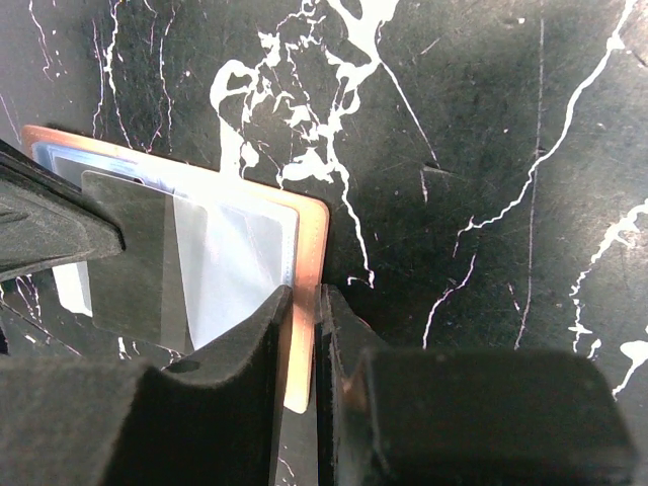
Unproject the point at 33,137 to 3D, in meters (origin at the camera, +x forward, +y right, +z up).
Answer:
(0.186, -0.137, 0.052)

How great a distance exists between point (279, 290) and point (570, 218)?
3.55 inches

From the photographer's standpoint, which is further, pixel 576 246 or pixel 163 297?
pixel 163 297

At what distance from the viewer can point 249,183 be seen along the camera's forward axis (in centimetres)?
14.7

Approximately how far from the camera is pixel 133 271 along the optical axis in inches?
7.28

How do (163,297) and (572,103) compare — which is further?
(163,297)

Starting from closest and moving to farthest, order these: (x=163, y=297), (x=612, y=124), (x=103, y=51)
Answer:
(x=612, y=124), (x=103, y=51), (x=163, y=297)

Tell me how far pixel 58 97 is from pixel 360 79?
5.65 inches

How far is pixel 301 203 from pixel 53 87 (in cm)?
13.0

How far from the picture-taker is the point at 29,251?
15.6 cm

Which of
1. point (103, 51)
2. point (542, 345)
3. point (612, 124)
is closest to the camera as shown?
point (612, 124)

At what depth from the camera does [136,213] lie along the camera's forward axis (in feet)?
0.56

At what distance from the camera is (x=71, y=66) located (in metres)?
0.16

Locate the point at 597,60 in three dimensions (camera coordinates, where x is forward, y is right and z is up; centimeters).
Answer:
(9.0, 6.3, 4.3)

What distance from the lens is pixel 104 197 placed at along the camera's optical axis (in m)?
0.17

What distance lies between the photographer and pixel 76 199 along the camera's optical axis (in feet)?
0.54

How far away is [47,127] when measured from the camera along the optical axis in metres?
0.19

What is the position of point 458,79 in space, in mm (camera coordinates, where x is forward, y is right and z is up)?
(104, 35, 44)

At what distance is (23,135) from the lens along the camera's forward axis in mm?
193

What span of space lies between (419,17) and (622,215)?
2.85 inches

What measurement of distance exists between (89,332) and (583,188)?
27.1 cm

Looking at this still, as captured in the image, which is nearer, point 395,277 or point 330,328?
point 330,328
